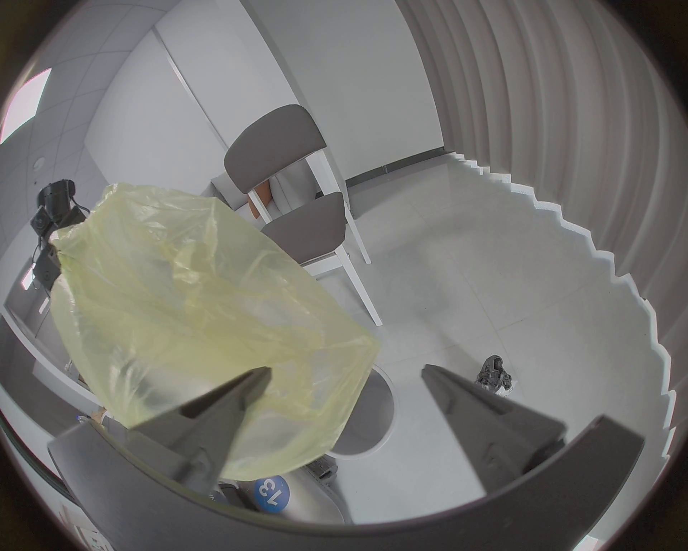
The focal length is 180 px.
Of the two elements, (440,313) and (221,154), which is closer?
(440,313)

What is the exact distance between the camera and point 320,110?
53.04 inches

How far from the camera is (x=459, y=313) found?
617 mm

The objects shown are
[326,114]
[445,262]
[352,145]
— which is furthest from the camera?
[352,145]

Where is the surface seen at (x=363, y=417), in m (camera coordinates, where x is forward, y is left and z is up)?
(0.509, -0.068, -0.456)

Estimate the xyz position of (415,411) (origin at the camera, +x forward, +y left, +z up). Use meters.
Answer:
(0.475, -0.226, -0.417)

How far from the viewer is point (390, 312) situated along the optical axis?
751mm

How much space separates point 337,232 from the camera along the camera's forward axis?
1.516 ft

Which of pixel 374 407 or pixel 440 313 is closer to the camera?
pixel 374 407

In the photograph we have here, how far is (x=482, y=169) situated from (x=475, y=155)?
0.475 ft

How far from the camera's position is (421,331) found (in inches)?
25.31

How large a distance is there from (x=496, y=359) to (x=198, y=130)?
268.8cm

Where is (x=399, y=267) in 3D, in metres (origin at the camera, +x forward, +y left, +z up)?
(0.894, -0.276, 0.043)

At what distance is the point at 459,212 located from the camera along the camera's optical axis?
38.15 inches

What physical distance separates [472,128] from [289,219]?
1587 millimetres

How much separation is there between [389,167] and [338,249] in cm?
172.9

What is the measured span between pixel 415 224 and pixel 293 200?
0.796 metres

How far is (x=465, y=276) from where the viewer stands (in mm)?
705

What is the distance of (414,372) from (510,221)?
925mm

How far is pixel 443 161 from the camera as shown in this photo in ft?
4.970

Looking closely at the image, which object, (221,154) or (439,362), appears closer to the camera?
(439,362)

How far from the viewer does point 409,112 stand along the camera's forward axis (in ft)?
4.409

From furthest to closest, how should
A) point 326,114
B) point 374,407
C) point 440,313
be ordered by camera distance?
point 326,114
point 440,313
point 374,407
